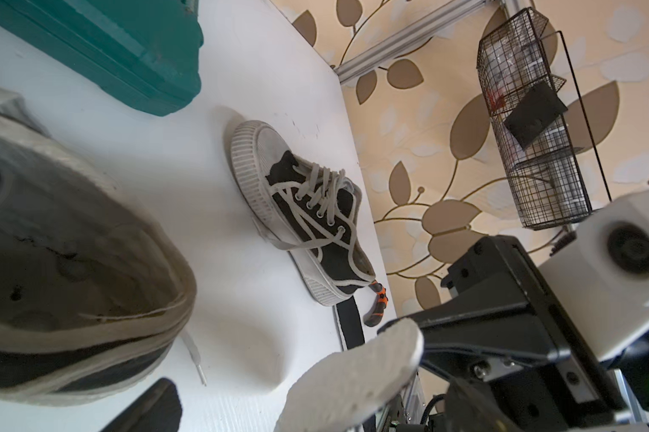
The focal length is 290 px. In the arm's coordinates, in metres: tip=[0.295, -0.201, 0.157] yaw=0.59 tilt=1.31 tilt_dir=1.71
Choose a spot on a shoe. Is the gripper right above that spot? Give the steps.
Shoe: at (36, 264)
Going straight down, the gripper lands at: (92, 409)
Offset right in the picture ~ -0.057 m
Offset up in the picture ~ 0.051 m
Picture right, in the arm's axes = (cos(yaw), sin(yaw)) = (cos(0.59), sin(0.59)) = (0.831, 0.556)
Picture up, in the arm's axes = (-sin(yaw), cos(yaw)) = (-0.556, 0.831)
Move = offset right * picture right + offset up * picture up = -0.057 * (0.831, 0.556) + 0.051 * (-0.556, 0.831) = (-0.076, 0.011) m
Goal = tip + move = (0.295, -0.201) + (-0.076, 0.011) = (0.219, -0.190) m
Distance to move = sqrt((-0.076)**2 + 0.011**2) = 0.077 m
Lined up (within 0.02 m)? 0.077 >= 0.02, so no
